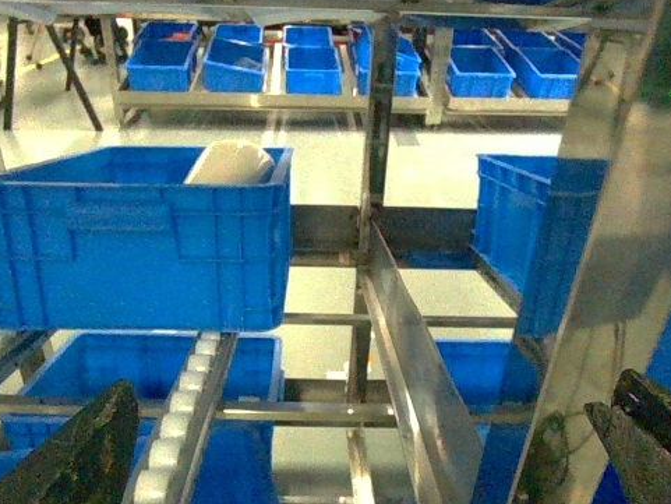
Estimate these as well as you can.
From the lens, the point at (237, 327) is about 59.8 cm away.
Between the roller track located at (166, 455) and the point at (251, 10), the one closer to the camera is the roller track located at (166, 455).
In the real scene, the roller track located at (166, 455) and the point at (275, 303) are separated by 23.5 cm, point to point.
From the look of it, the point at (186, 235) is 56.1 cm from the camera.
The distance between the lens and the point at (69, 204) is 54.6 cm.
The point at (380, 80) lies at roughly 89.0 cm from the camera.
From where the picture was taken, the point at (505, 281) is about 80.5 cm away.
The point at (275, 303) has a depth from the camera of 62.1 cm.
